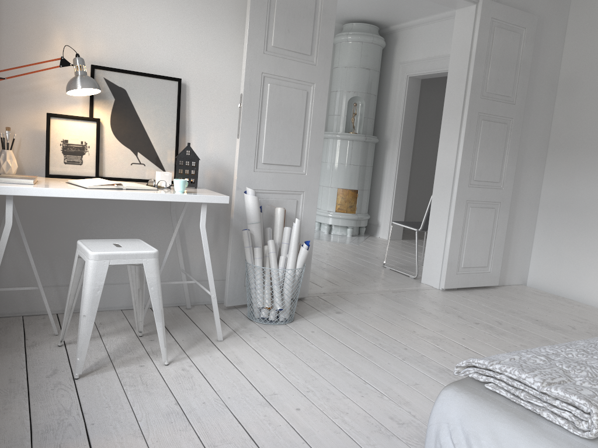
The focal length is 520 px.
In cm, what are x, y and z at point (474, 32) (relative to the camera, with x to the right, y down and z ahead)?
(139, -151, 411)

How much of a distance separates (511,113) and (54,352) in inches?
151

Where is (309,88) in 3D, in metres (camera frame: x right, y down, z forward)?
(0.07, -0.88, 3.40)

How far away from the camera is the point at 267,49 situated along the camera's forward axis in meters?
3.16

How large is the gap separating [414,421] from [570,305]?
2786mm

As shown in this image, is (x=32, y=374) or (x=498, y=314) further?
(x=498, y=314)

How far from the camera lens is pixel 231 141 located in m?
3.28

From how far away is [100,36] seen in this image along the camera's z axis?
111 inches

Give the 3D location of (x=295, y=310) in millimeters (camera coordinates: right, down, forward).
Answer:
(-23, 543, 3198)

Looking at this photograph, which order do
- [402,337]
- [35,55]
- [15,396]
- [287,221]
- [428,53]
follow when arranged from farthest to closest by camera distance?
[428,53] > [287,221] > [402,337] > [35,55] > [15,396]

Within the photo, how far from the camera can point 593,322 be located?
3810 mm

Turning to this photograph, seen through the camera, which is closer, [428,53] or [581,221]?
[581,221]

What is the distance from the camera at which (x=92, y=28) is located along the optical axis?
110 inches

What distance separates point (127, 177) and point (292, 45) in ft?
4.31

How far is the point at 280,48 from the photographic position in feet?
10.5

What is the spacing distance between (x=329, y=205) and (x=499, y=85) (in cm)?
298

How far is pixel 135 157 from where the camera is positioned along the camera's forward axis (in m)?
2.94

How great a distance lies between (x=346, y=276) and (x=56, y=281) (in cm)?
242

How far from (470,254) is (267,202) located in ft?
6.63

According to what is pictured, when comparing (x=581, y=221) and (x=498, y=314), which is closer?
(x=498, y=314)

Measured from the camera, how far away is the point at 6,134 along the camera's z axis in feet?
8.60

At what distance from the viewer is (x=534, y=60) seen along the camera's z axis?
4489mm

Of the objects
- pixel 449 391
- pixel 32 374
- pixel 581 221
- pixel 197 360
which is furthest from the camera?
pixel 581 221
